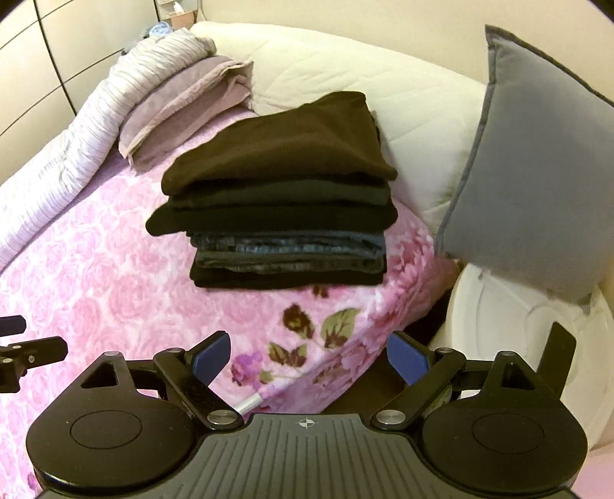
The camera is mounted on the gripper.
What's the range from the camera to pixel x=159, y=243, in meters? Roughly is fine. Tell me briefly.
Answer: The distance from the camera to pixel x=159, y=243 is 0.54 m.
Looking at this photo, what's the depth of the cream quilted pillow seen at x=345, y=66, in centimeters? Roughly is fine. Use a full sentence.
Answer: Along the camera's viewing axis, the cream quilted pillow seen at x=345, y=66 is 49 cm out.
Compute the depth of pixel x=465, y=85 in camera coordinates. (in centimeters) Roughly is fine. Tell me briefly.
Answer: Pixel x=465, y=85 lies at roughly 38 cm from the camera.
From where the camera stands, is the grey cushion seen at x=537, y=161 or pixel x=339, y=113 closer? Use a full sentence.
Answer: The grey cushion seen at x=537, y=161 and pixel x=339, y=113 differ in depth, and the closer of them is the grey cushion seen at x=537, y=161.
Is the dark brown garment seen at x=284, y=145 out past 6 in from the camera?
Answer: yep
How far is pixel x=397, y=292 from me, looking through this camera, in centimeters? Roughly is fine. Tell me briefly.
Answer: Looking through the camera, pixel x=397, y=292 is about 44 cm away.
